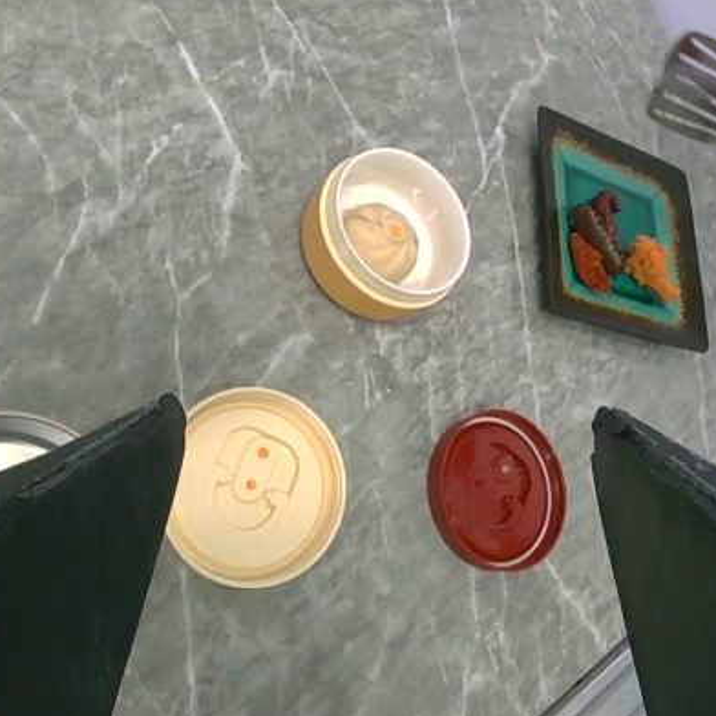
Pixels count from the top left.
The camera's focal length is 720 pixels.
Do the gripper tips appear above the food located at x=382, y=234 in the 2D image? No
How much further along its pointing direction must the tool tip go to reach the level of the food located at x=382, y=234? ~0.284 m
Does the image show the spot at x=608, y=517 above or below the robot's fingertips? Below
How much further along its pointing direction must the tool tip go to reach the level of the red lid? ~0.182 m
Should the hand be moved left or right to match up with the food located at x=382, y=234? Left
